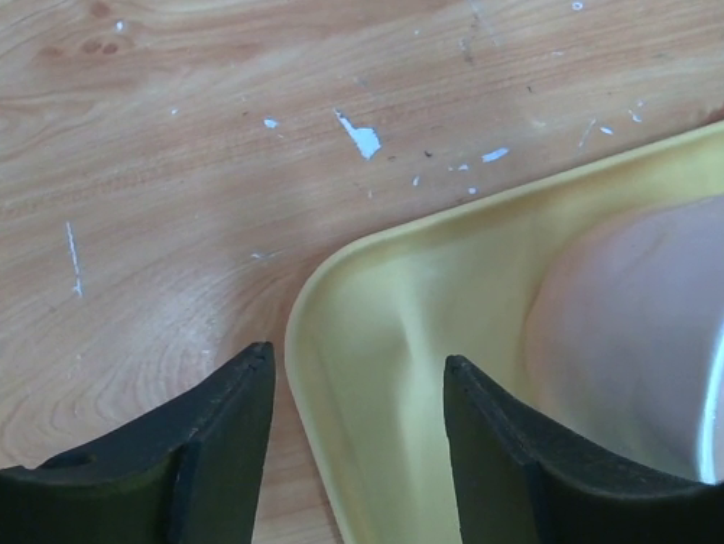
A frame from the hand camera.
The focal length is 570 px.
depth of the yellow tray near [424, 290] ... 0.18 m
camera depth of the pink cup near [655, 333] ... 0.11 m
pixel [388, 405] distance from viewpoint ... 0.18 m
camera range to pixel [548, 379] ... 0.16 m
